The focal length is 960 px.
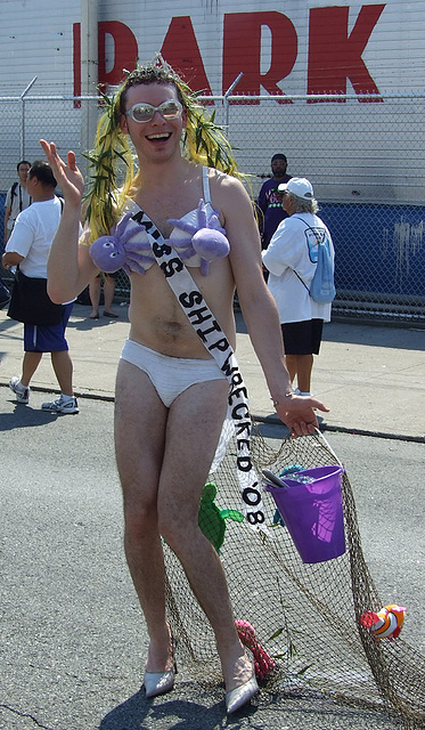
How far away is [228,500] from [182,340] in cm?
83

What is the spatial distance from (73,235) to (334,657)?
1.87 m

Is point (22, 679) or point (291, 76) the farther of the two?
point (291, 76)

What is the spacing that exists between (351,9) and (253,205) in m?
10.7

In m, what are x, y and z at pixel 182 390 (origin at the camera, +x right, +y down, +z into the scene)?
(-0.10, 0.09, 3.31)

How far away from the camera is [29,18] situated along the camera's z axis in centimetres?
1650

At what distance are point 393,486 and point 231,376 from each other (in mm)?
3045

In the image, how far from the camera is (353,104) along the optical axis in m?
13.2

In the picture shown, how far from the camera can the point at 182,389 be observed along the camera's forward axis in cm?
331

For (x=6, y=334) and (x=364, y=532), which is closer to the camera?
(x=364, y=532)

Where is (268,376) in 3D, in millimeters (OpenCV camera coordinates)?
(194, 42, 3328)

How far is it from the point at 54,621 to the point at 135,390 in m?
1.31

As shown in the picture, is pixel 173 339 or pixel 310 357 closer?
pixel 173 339

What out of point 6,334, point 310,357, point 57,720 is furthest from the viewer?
point 6,334

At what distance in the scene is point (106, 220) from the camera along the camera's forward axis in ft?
11.4

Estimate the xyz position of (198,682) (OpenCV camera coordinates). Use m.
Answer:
(-0.05, 1.17, 3.52)

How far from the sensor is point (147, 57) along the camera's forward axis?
598 inches

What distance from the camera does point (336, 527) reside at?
3230 millimetres

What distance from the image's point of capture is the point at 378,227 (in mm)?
12812

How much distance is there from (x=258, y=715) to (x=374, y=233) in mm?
10217

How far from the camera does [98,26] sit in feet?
51.2

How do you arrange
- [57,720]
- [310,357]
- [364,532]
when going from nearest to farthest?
[57,720] < [364,532] < [310,357]

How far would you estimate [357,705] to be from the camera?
11.0ft
